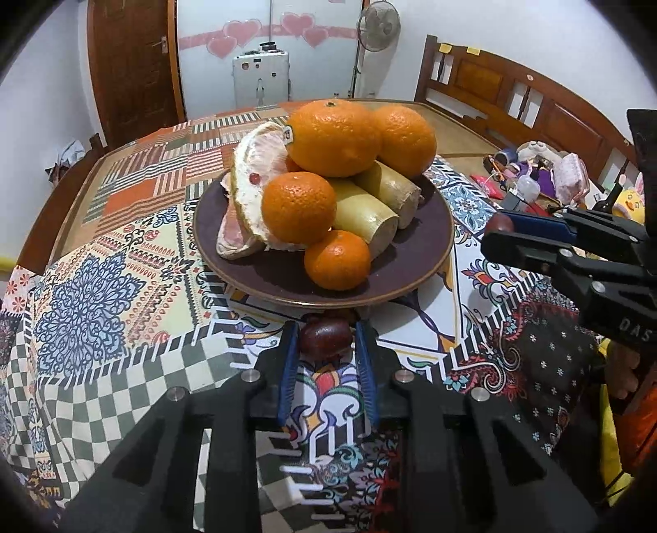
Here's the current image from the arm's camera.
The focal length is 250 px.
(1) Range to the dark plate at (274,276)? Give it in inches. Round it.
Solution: Its depth is about 6 in.
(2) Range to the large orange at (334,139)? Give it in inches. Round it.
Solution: Its depth is about 5 in.
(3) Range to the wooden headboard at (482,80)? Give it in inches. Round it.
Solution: Its depth is about 35 in.
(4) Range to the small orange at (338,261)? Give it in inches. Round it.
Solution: Its depth is about 5 in.
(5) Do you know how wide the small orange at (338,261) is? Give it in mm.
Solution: Around 33 mm, I'd say.
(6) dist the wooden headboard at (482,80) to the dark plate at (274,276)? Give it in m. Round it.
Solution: It comes to 1.50 m.
